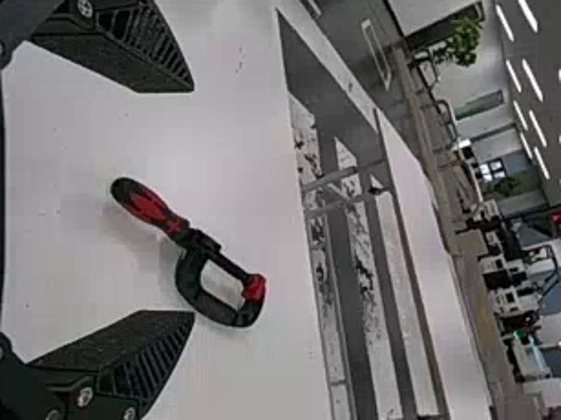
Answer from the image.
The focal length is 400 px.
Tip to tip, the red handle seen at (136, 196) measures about 2.8 inches.
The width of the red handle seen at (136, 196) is 1.0 inches.
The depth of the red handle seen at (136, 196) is 12.8 inches.
